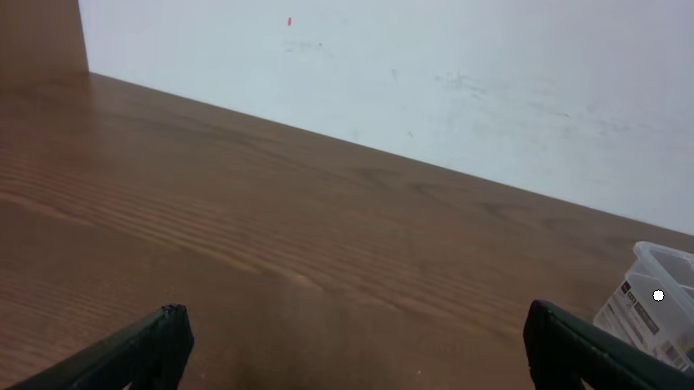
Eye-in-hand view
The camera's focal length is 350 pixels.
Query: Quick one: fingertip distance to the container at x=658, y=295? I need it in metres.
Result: 0.325 m
